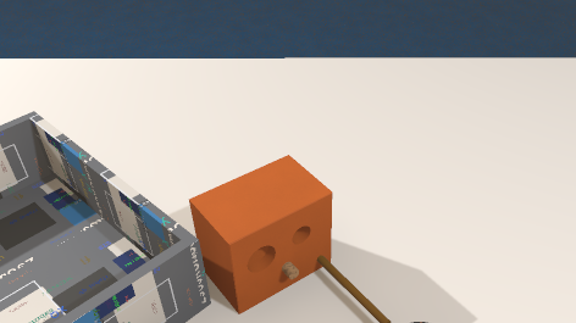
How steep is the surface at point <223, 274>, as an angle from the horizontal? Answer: about 90°
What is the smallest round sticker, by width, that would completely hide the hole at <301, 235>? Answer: about 0.012 metres
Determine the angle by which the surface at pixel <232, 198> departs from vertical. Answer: about 90°
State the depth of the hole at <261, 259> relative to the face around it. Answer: about 0.007 metres
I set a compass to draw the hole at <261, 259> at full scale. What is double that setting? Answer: about 0.018 metres
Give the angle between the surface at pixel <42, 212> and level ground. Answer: about 0°
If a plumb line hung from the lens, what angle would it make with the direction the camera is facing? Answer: about 52°
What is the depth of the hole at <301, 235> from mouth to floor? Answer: about 0.008 metres
